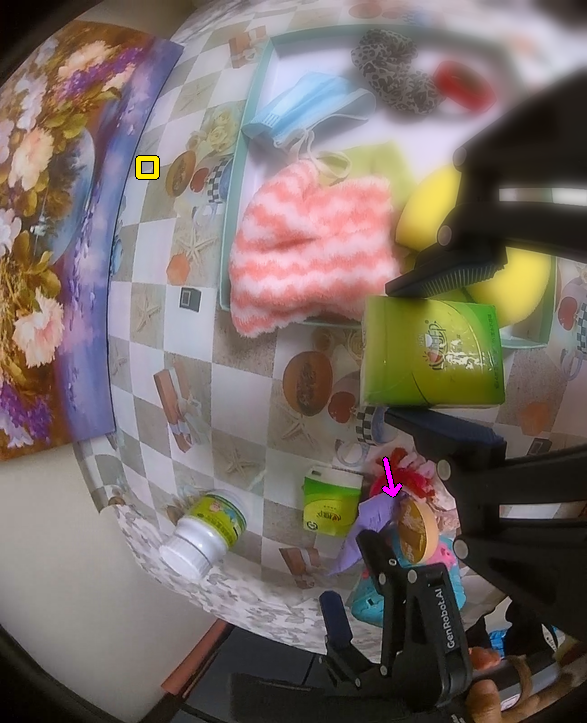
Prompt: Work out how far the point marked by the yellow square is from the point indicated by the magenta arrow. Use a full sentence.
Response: The vector from the point marked by the yellow square to the point indicated by the magenta arrow has a length of 41.4 cm.

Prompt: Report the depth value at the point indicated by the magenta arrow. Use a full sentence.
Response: The camera depth at the point indicated by the magenta arrow is 19.4 cm.

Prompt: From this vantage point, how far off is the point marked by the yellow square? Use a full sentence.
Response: The depth of the point marked by the yellow square is 21.8 cm.

